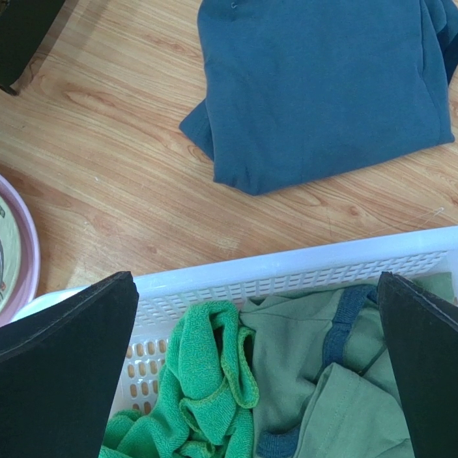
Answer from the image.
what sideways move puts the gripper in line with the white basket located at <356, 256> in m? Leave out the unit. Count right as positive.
0.063
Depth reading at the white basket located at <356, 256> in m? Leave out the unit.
0.270
